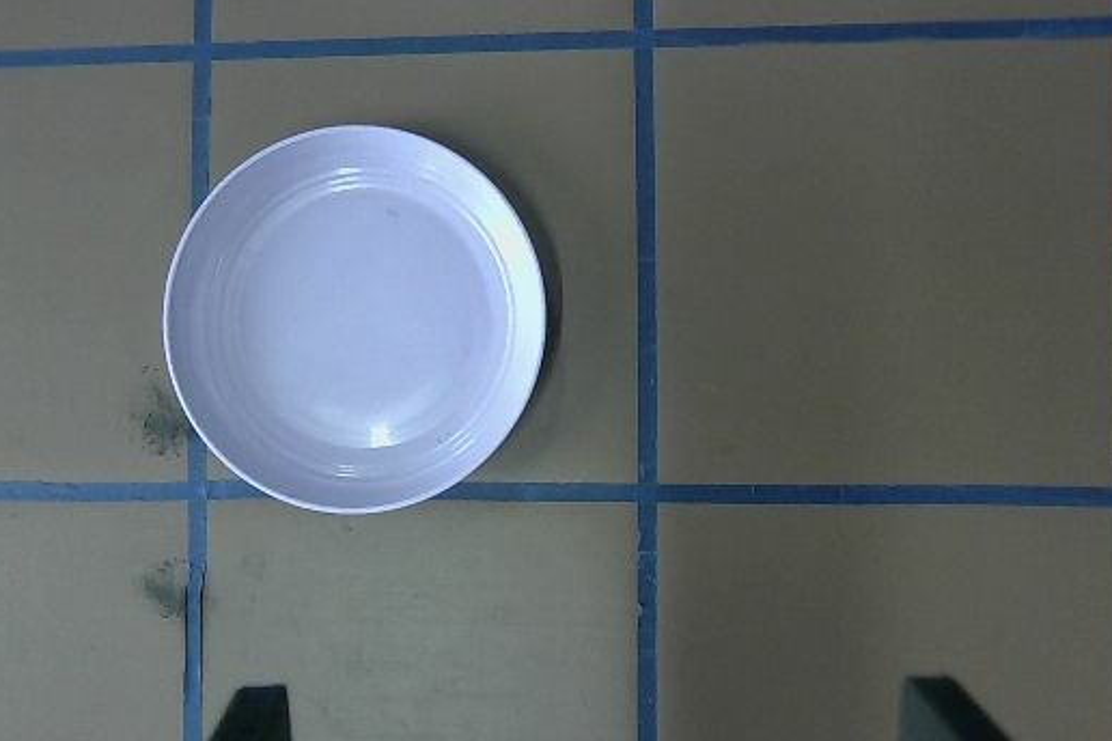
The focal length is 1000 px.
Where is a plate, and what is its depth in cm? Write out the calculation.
Pixel: (358, 322)
Opposite edges: (354, 126), (354, 511)
Apparent span = 511 − 126 = 385 px
Real span ≈ 19.5 cm
Distance = focal length × real span / apparent span = 1000 × 19.5 / 385 = 50.6 cm
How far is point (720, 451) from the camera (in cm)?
50.8
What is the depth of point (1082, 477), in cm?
49.1
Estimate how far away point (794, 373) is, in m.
0.506
